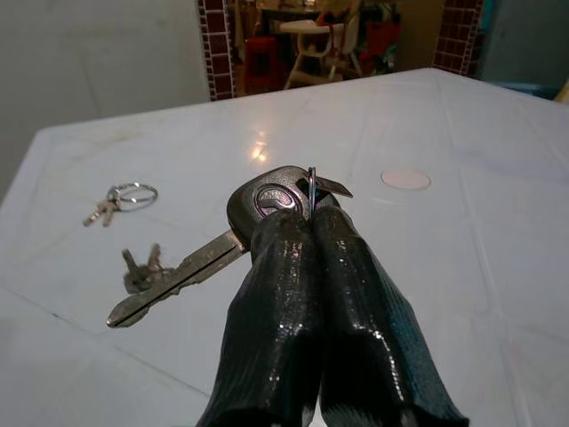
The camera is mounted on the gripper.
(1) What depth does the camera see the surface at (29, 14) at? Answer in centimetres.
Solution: 84 cm
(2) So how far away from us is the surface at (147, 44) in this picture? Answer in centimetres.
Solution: 93 cm
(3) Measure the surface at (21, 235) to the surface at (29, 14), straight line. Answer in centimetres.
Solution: 80 cm
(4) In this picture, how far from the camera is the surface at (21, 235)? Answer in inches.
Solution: 12 in
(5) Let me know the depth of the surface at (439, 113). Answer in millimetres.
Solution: 556 mm
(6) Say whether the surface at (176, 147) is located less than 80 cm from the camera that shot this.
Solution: yes
